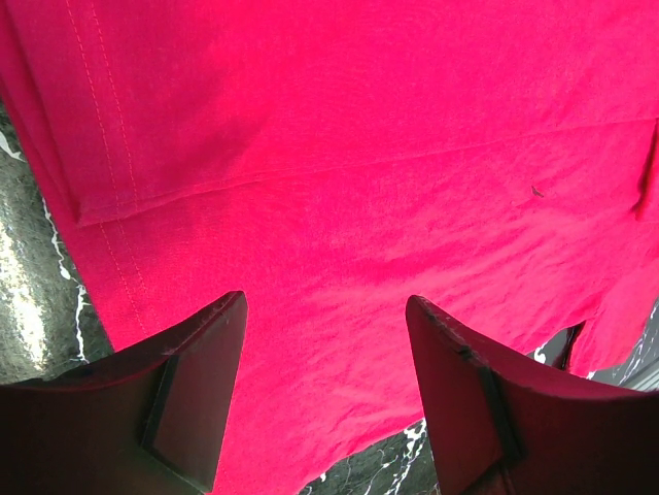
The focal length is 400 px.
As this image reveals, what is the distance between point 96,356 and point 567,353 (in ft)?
1.549

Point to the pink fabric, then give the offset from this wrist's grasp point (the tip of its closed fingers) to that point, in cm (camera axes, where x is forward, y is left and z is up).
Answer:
(361,155), offset (4.7, -1.7, 6.6)

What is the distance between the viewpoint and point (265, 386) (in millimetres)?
227

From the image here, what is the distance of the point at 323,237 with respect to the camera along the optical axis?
20.7cm

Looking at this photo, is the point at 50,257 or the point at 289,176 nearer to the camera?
the point at 50,257

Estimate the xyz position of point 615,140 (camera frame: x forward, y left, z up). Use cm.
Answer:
(31.3, -22.4, 8.7)

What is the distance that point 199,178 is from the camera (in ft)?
0.526

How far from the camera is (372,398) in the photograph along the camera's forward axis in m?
0.284

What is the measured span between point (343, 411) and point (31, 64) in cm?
24.8

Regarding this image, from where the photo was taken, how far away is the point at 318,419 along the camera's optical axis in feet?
0.865

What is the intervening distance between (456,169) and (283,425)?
7.41 inches

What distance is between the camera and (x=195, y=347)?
9.5 centimetres

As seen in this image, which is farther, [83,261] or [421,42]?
[421,42]

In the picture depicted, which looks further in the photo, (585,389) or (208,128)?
(208,128)

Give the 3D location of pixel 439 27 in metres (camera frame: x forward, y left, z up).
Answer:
(0.190, -0.052, 0.107)

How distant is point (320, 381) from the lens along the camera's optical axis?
25.0 centimetres

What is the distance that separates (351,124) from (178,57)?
79 mm

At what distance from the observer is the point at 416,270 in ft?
0.835
